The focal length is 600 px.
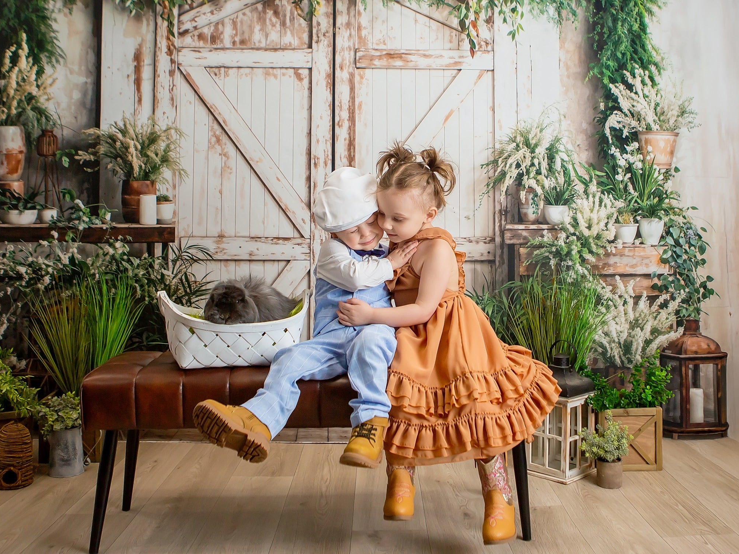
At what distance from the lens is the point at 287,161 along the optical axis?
3.51 m

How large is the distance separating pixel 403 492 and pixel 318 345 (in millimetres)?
506

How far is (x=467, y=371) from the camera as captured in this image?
5.81 ft

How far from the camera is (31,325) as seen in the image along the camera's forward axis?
300cm

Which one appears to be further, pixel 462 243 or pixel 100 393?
pixel 462 243

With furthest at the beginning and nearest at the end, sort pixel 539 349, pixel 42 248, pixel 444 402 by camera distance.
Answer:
pixel 42 248 > pixel 539 349 > pixel 444 402

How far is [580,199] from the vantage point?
3.53m

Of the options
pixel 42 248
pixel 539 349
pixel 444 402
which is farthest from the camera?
pixel 42 248

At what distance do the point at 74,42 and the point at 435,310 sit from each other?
2845 mm

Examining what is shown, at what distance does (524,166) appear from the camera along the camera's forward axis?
3433 mm

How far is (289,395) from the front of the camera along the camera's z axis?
1.75m

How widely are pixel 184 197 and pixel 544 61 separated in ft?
7.49

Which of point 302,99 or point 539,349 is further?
point 302,99

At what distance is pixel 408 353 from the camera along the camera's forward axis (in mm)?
1825

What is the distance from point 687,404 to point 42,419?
3.11 m

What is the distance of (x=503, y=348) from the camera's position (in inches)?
78.7

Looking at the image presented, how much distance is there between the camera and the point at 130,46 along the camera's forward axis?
344 centimetres

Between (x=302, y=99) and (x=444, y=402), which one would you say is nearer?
(x=444, y=402)

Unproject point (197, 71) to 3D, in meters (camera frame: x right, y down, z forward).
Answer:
(-0.99, -1.18, 3.45)

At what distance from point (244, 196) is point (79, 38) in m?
1.30

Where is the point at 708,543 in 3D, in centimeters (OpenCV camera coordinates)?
(112, 88, 197)

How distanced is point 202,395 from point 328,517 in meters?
0.72

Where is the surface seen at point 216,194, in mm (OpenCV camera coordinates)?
(-896, -486, 3516)
